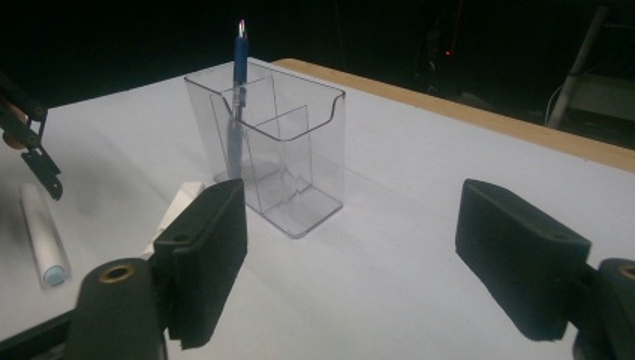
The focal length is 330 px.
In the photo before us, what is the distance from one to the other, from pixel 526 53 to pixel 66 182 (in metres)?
2.02

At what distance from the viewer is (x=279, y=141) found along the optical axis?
0.663 ft

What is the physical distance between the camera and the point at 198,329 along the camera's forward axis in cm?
6.6

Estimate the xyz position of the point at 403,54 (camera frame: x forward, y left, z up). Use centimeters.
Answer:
(158.0, -42.0, 60.8)

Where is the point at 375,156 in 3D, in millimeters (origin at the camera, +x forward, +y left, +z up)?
(351, -62, 25)

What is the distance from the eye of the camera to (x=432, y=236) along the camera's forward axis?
0.828 feet

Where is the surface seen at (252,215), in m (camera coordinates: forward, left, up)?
(0.279, 0.056, -0.030)

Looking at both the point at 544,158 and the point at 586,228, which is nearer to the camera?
the point at 586,228

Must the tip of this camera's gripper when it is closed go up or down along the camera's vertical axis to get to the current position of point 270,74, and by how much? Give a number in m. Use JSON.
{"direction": "up", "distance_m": 0.095}

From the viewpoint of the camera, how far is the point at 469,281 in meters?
0.22

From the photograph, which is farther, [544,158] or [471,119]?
[471,119]

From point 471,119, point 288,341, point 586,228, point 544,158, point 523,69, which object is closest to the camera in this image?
point 288,341

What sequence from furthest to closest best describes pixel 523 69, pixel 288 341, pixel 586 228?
pixel 523 69 > pixel 586 228 > pixel 288 341

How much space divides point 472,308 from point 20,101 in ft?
1.14

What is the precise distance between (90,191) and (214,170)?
0.12 metres

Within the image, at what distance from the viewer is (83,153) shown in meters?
0.38

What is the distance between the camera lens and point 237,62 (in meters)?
0.29

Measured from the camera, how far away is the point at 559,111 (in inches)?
57.37

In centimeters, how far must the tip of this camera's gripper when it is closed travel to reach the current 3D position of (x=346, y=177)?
20.9

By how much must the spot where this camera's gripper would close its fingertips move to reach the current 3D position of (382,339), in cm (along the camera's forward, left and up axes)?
(7.4, -2.9, -8.5)

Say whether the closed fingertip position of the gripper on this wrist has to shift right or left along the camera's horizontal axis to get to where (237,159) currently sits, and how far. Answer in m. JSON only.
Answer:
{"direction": "left", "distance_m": 0.072}

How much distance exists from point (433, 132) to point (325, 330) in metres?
0.28

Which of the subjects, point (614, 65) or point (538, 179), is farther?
point (614, 65)

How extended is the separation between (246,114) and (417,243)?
0.567 ft

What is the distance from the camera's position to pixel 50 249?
0.793 feet

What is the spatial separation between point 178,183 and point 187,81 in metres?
0.11

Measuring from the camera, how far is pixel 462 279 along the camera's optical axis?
21.9cm
